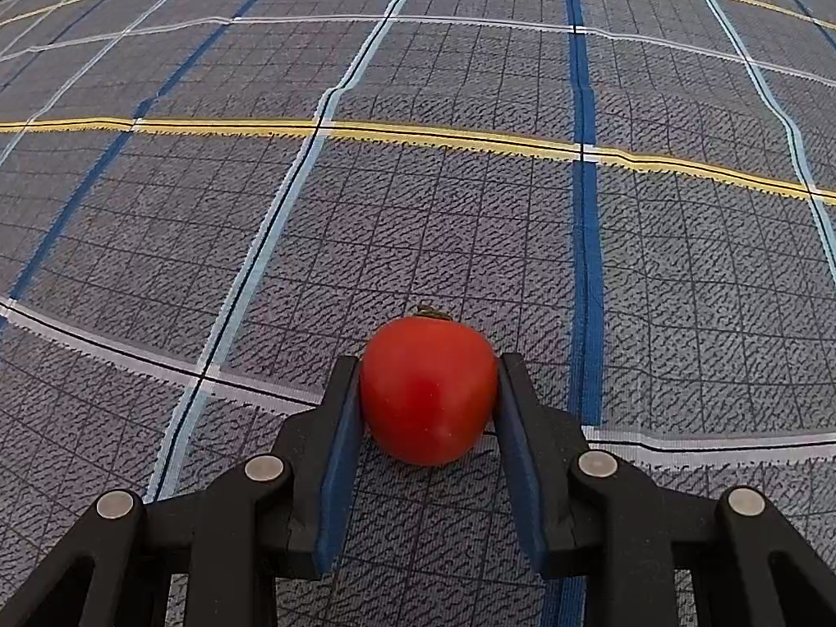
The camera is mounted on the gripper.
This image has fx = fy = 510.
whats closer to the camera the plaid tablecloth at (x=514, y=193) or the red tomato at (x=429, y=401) the red tomato
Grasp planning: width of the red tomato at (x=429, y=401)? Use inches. roughly 1.2 inches
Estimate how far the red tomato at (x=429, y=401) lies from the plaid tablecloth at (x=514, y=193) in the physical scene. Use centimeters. roughly 9.2 centimeters
